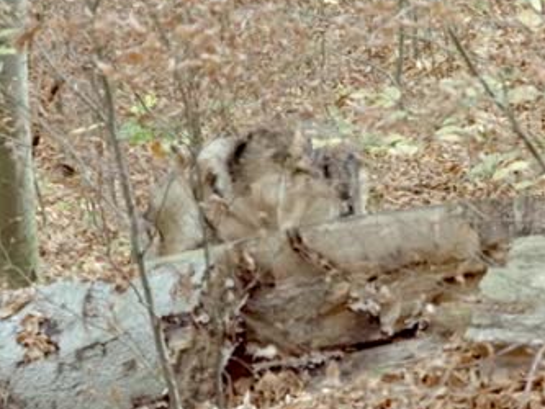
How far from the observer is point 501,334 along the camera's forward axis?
1010cm

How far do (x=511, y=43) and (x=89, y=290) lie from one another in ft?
23.7

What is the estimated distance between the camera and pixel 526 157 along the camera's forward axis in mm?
13028

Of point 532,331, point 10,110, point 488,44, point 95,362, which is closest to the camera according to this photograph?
point 532,331

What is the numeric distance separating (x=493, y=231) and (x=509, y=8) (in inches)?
382

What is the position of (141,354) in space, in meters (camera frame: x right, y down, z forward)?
(-0.57, 0.65, 11.42)

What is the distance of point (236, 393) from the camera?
1219 cm

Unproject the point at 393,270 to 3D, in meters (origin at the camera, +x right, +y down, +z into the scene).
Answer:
(0.57, 0.31, 12.29)

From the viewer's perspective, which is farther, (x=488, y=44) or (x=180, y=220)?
(x=488, y=44)

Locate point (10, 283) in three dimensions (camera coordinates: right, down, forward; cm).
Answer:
(-167, 51, 1683)

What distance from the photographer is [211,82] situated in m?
10.0

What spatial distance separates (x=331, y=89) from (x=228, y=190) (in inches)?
283

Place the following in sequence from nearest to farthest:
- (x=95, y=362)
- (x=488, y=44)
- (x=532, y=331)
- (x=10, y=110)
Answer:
1. (x=532, y=331)
2. (x=95, y=362)
3. (x=10, y=110)
4. (x=488, y=44)

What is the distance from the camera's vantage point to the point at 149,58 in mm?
9022

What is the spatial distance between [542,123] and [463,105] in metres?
12.0

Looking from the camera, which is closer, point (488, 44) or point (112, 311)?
point (112, 311)

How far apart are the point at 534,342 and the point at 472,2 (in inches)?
404

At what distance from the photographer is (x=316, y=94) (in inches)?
725

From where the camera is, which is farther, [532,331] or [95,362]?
[95,362]

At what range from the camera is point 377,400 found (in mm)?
10233

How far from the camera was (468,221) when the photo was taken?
12122 mm

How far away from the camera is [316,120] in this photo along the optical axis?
16.7 meters

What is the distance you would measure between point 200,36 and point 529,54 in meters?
3.95
